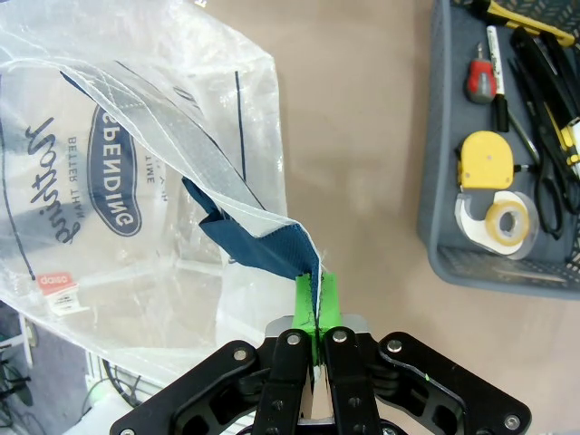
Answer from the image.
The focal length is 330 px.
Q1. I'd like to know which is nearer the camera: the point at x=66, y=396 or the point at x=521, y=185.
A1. The point at x=521, y=185.

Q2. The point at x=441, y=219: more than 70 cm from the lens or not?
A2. Nope.

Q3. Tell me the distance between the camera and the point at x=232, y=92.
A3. 34.6 cm.

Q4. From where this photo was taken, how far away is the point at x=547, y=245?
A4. 30.9 cm.

